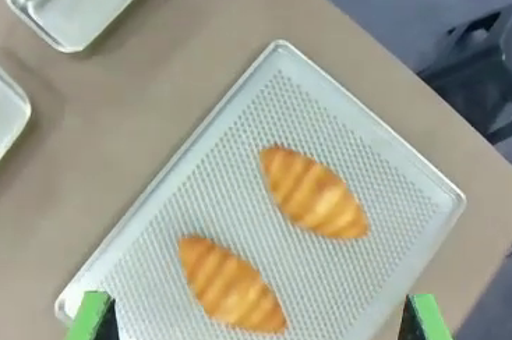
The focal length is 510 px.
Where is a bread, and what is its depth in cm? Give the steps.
Pixel: (226, 284)
Opposite edges: (179, 241), (271, 332)
Apparent size = √((271 − 179)² + (332 − 241)²) = 129 px
Real size ≈ 14.0 cm
Distance from the camera = focal length × real size / apparent size = 510 × 14.0 / 129 = 55.3 cm
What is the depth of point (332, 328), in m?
0.563
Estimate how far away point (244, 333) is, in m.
0.550
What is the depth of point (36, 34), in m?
0.544
